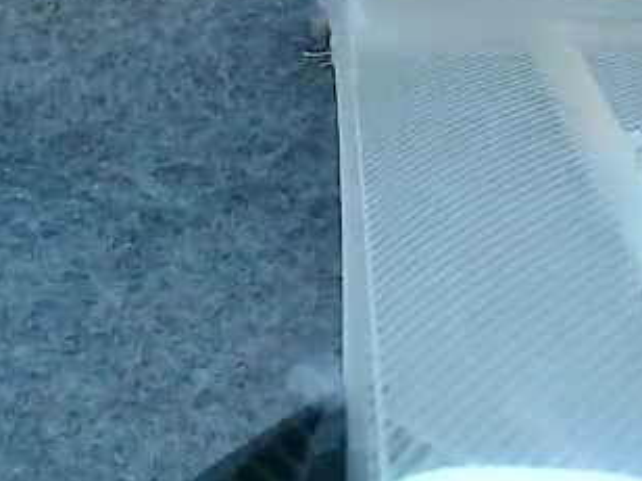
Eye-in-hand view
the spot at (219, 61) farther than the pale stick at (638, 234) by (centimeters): 7
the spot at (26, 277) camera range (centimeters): 27
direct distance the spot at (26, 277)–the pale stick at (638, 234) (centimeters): 17
